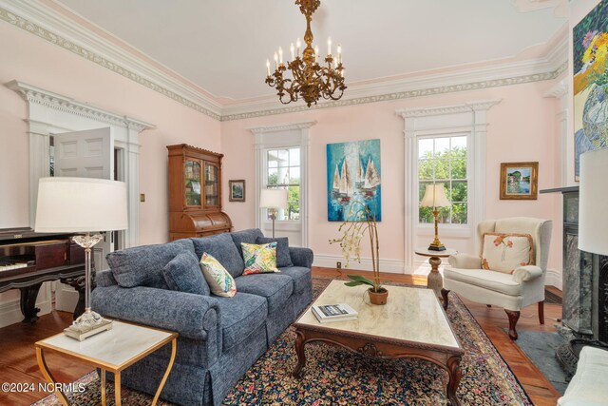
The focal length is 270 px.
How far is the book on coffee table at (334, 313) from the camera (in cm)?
185.6
